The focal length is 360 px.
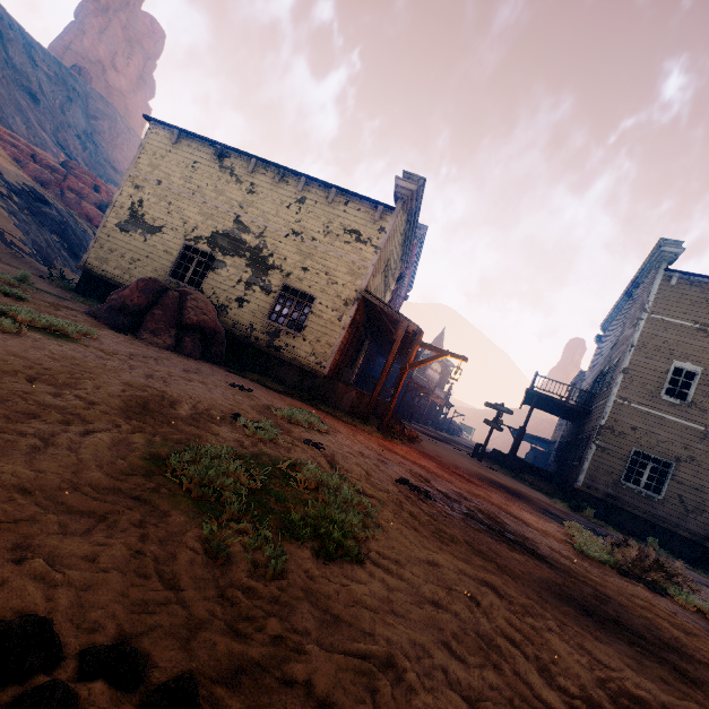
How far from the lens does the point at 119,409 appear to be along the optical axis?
3.58 meters

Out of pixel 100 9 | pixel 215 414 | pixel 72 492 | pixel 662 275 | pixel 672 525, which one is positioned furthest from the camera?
pixel 100 9

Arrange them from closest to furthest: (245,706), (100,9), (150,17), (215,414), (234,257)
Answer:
1. (245,706)
2. (215,414)
3. (234,257)
4. (100,9)
5. (150,17)

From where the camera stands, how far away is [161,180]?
13.5m

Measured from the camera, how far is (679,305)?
1549 cm

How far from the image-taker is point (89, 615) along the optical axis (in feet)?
4.12

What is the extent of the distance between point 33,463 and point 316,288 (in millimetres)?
10815

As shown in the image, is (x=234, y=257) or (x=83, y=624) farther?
(x=234, y=257)

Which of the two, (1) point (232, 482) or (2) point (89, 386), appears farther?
(2) point (89, 386)

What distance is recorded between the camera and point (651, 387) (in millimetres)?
15174

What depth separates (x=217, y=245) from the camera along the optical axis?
1297 cm

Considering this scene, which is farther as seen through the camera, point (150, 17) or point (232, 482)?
point (150, 17)

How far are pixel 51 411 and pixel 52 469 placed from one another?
107cm

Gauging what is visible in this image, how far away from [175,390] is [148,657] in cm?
460

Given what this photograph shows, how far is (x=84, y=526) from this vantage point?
1728mm

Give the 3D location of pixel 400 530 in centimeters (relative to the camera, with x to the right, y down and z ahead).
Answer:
(46, 175, 360)

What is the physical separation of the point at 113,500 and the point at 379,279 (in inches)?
541

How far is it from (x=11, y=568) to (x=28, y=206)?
29159 millimetres

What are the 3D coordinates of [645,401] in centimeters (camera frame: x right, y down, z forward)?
(1210, 197, 1514)

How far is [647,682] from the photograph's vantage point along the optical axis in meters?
2.57

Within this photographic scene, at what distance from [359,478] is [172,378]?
3.58 m

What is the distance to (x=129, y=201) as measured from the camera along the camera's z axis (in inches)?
530

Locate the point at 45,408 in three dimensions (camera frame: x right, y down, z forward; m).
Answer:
(-2.45, 0.43, 2.86)
